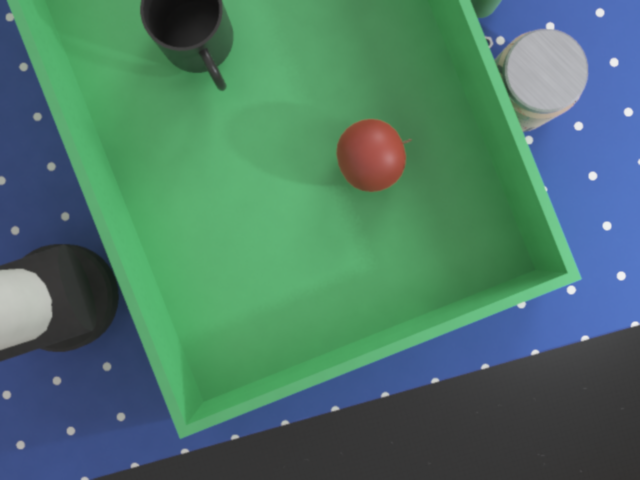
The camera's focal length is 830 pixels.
<question>When you look at this picture and think about how far things are from the camera, which would you say is nearer, the spot at pixel (474, 156) or the jar at (542, 75)?</question>
<answer>jar at (542, 75)</answer>
<question>When you look at this picture and think about how far things are from the camera, which would you say is nearer, the spot at pixel (299, 440) or the mug at (188, 31)?</question>
<answer>mug at (188, 31)</answer>
<question>distance camera the spot at pixel (613, 35)
Report lengths in cm.</question>
<answer>89.5</answer>
<question>Tell me the distance from the viewpoint to the spot at pixel (87, 258). Report lengths in cm.</question>
<answer>85.7</answer>
<question>Next, the distance between the spot at pixel (85, 12) and the jar at (542, 75). Report lengths in cm.</question>
<answer>48.1</answer>
<question>Along the viewing direction, how far away is the spot at pixel (590, 81)? Report lengths in cm.</question>
<answer>89.5</answer>
